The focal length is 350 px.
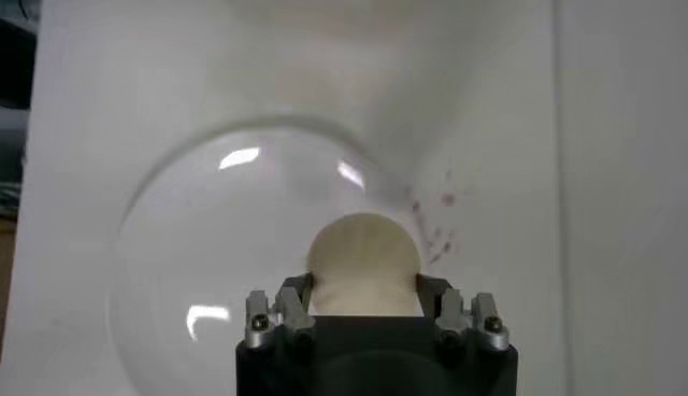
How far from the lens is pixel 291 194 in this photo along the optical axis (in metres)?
0.388

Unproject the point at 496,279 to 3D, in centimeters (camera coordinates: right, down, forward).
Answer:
(17.8, 9.6, 42.2)

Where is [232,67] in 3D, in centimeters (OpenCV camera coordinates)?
(-12.8, -14.6, 38.9)

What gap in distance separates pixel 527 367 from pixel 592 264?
0.492 feet

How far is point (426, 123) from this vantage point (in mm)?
422

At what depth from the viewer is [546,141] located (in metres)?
0.446

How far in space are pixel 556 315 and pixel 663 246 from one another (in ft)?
0.572

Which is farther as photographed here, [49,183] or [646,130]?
[646,130]

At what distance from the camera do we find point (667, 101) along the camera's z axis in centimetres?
47.9

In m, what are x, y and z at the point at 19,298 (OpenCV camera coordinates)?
(-0.319, 0.096, 0.340)

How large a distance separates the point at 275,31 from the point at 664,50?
1.736ft

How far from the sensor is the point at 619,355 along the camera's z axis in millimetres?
425

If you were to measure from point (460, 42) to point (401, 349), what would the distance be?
405 millimetres

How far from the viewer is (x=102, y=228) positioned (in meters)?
0.356

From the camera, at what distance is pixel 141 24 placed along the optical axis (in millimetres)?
376

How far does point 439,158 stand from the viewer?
42.2 cm

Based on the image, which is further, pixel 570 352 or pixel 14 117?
pixel 14 117

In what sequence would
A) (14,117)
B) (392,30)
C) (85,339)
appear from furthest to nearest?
(14,117)
(392,30)
(85,339)

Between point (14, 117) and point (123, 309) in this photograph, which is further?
point (14, 117)

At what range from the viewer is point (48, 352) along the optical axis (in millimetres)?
340

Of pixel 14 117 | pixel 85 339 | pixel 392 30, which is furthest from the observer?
pixel 14 117

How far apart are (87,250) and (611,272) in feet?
1.959

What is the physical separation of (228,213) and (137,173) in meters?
0.102
